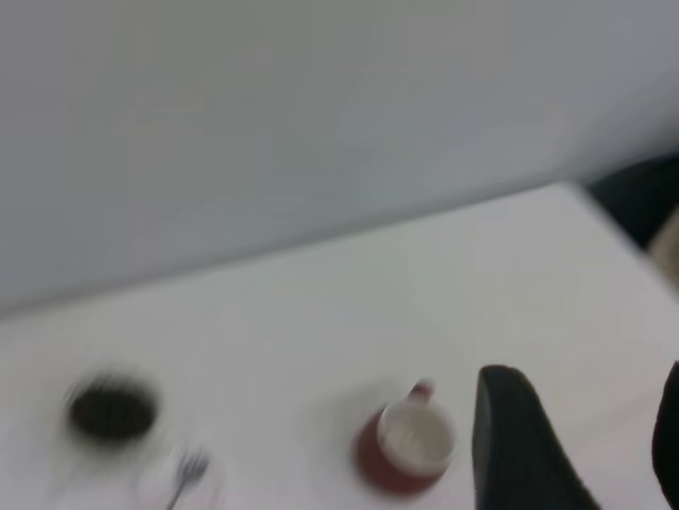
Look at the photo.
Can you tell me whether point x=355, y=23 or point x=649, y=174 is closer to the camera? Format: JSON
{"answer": "point x=355, y=23"}

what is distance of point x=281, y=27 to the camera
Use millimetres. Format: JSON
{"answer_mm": 582}

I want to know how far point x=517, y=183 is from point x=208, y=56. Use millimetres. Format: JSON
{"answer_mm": 622}

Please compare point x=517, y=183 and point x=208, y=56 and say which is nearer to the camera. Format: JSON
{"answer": "point x=208, y=56"}

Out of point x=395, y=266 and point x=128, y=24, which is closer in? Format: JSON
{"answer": "point x=128, y=24"}

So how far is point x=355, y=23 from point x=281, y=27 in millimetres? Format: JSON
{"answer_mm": 79}

